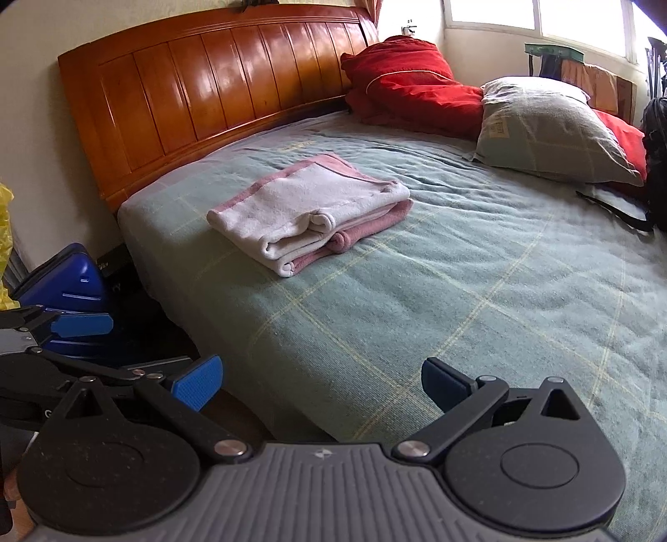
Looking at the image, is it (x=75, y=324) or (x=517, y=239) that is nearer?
(x=75, y=324)

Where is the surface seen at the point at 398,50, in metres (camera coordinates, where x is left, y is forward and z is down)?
(-0.294, 0.924, -0.916)

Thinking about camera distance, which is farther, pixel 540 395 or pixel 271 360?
pixel 271 360

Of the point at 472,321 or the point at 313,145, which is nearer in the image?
the point at 472,321

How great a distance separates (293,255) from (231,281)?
0.093 metres

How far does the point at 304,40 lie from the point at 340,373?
1.347 m

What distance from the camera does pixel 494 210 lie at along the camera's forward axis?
45.5cm

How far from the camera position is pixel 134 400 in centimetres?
7.5

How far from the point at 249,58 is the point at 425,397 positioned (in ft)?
3.940

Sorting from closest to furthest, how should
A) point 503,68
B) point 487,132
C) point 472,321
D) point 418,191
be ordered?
1. point 472,321
2. point 418,191
3. point 487,132
4. point 503,68

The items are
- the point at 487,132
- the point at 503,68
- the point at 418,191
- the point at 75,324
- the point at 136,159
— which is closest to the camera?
the point at 75,324

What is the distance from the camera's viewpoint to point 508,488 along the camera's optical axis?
0.041 metres

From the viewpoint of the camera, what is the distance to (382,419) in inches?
9.34

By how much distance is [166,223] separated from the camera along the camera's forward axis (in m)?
0.557

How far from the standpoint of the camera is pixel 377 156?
0.679m

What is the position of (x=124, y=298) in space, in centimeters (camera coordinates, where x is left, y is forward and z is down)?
(60.9, 81.8, 3.9)

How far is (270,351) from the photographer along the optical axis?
0.318 metres

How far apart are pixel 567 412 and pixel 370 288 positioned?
282 millimetres

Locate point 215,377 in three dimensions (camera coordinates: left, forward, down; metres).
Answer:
(0.045, 0.121, 0.038)

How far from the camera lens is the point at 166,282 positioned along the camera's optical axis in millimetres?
519

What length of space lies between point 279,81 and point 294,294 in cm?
105.6

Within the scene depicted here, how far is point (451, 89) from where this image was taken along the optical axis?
861mm

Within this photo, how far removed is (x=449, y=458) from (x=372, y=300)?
281 mm
